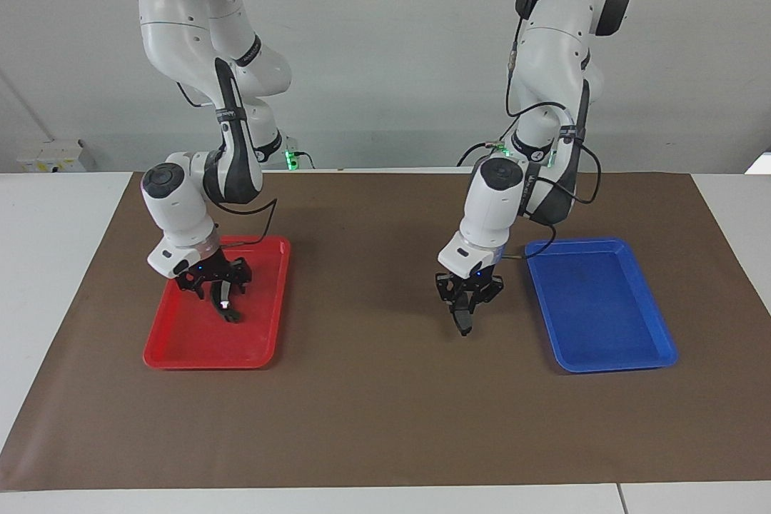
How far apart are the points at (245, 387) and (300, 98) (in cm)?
125.4
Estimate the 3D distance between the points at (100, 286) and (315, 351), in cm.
53.4
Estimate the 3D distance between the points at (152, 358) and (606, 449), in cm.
90.6
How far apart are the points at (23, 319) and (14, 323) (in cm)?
1.8
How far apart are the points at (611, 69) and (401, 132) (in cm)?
86.3
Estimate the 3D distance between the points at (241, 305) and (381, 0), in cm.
111.8
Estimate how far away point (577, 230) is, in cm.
113.8
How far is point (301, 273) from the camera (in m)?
1.044
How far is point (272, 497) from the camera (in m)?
0.771
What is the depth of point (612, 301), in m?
1.013
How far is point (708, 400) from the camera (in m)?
0.885
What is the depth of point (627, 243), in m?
1.094
